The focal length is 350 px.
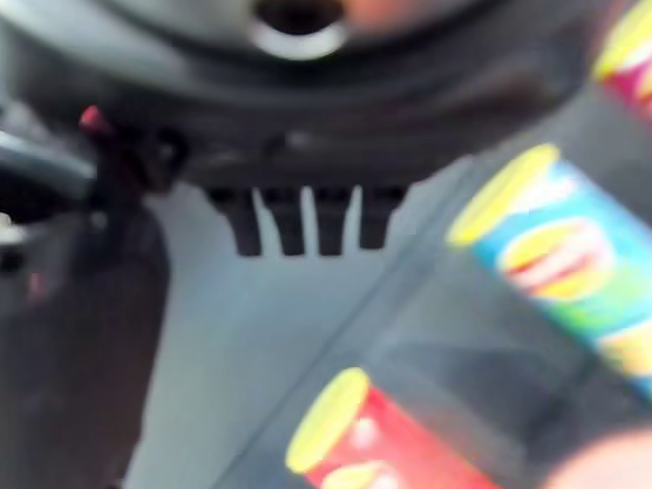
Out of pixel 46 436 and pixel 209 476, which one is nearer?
pixel 46 436

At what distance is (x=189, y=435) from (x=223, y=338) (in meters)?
0.110

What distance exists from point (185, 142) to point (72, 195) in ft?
0.065

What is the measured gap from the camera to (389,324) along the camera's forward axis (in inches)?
14.16

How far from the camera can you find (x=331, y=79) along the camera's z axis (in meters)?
0.050

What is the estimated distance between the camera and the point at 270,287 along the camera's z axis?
1.238 feet

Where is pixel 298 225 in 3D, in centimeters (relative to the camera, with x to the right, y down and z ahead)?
(-0.9, -0.6, 10.9)

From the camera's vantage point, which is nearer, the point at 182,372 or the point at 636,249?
the point at 636,249

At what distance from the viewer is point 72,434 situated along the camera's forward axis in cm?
6.3

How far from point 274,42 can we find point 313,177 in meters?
0.031

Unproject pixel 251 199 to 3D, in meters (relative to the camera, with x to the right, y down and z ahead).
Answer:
(-0.019, -0.011, 0.092)

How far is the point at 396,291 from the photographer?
363 mm

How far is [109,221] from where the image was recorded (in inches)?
2.37

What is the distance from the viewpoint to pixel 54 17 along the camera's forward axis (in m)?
0.044

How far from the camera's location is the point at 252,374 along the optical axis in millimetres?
369

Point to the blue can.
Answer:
(581, 282)

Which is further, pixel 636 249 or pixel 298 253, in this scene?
pixel 636 249
